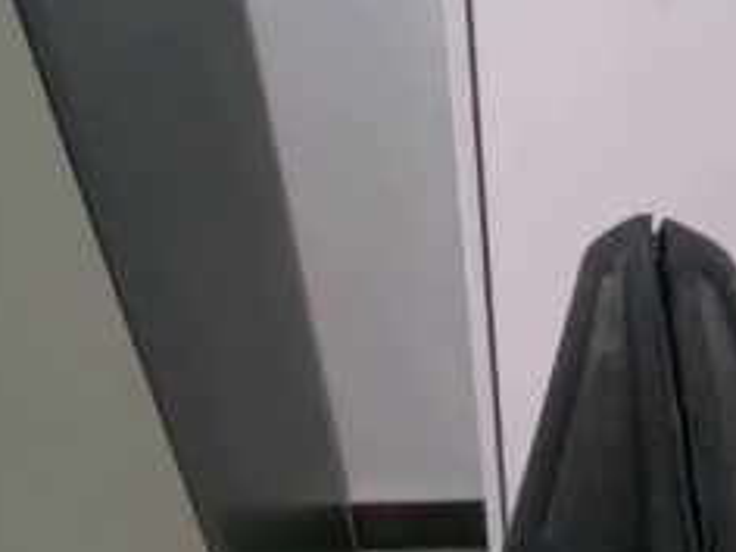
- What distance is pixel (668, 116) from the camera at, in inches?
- Maybe 17.1 inches.
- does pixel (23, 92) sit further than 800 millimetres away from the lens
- no
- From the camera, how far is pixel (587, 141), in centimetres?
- Somewhere near 44.7 centimetres.
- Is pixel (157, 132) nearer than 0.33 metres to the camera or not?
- no
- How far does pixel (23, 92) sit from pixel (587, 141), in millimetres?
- Best guess: 241 millimetres.
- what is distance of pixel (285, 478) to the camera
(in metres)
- Somewhere near 0.791 metres.
